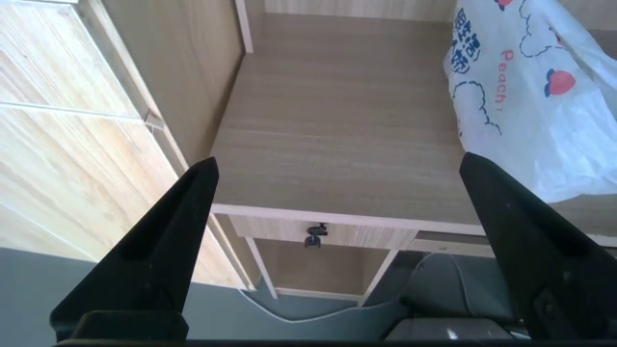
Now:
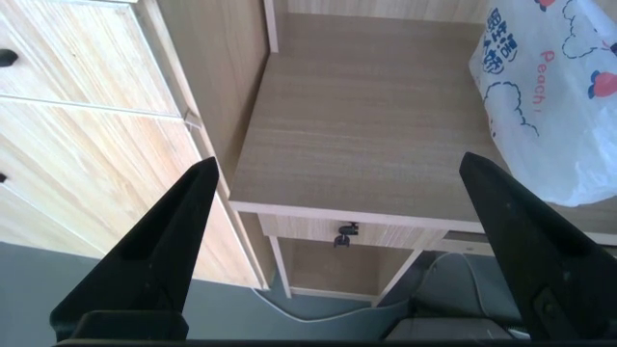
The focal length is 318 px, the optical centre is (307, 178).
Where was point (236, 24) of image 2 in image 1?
[203, 25]
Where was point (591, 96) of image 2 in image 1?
[547, 95]
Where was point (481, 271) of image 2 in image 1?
[468, 270]
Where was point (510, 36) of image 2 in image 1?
[474, 35]
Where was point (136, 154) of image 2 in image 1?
[103, 156]
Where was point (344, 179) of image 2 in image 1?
[312, 179]
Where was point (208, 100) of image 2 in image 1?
[172, 101]
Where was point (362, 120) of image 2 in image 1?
[333, 120]
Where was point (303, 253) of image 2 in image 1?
[285, 253]
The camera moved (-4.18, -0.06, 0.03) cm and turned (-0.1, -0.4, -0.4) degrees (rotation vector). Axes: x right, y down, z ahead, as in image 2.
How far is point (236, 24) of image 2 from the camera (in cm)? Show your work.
Match in image 1: (203, 25)
Lens distortion: small
With the camera's turn undone = (203, 25) rotated by (0.1, 0.4, 0.4) degrees = (206, 24)
Disparity in x = 206 - 236 = -30 px
Pixels from centre = 206 - 307 = -101 px
Depth = (focal length * move right - pixels from centre * move ahead) / disparity = (318 * (-4.18) - (-101) * 0.03) / (-30) = (-1329.24 - (-3.03)) / (-30) = -1326.21 / (-30) = 44.2 cm
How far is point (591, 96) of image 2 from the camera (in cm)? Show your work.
Match in image 1: (547, 95)
Lens distortion: small
With the camera's turn undone = (547, 95) rotated by (0.1, 0.4, 0.4) degrees = (551, 96)
Disparity in x = 551 - 591 = -40 px
Pixels from centre = 551 - 307 = 244 px
Depth = (focal length * move right - pixels from centre * move ahead) / disparity = (318 * (-4.18) - 244 * 0.03) / (-40) = (-1329.24 - 7.32) / (-40) = -1336.56 / (-40) = 33.4 cm
